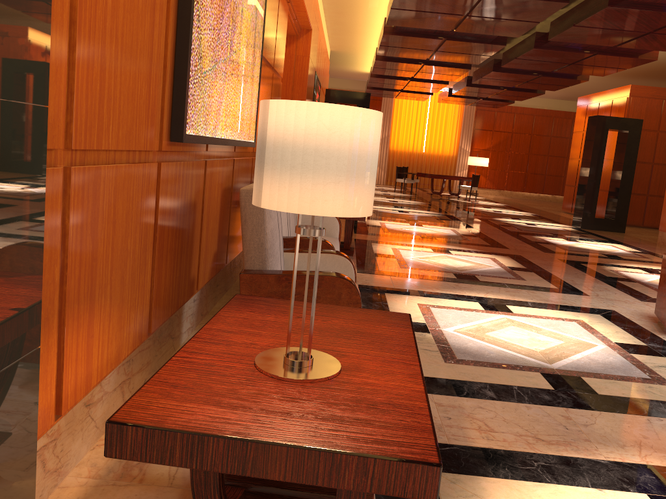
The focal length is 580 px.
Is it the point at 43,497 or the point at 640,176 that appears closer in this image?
the point at 43,497

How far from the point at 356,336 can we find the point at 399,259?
4724 millimetres

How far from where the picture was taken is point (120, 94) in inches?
76.1

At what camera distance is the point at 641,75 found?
1656 cm

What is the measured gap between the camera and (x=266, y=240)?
8.84ft

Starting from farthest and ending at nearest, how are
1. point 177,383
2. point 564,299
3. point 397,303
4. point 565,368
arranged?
point 564,299 → point 397,303 → point 565,368 → point 177,383

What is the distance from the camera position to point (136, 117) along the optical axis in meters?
2.10

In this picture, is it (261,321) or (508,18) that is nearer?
(261,321)

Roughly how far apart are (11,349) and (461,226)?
10066 mm

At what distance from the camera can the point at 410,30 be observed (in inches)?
394

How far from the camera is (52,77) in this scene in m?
1.49

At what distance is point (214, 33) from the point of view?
289cm

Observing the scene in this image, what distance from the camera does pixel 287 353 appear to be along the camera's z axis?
64.6 inches

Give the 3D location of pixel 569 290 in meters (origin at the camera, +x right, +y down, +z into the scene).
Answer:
(2.39, 0.65, 5.82)

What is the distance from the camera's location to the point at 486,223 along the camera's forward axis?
11.8 metres

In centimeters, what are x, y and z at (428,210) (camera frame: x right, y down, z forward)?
(226, -37, 1360)

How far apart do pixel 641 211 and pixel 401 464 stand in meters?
15.5

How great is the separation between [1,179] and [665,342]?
176 inches

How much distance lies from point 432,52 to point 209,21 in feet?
31.1

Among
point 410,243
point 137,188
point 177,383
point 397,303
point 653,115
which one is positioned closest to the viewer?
point 177,383

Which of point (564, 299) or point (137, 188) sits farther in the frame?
point (564, 299)

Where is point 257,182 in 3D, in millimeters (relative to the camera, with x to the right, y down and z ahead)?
(-200, -115, 1525)

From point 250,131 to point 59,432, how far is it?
2769mm
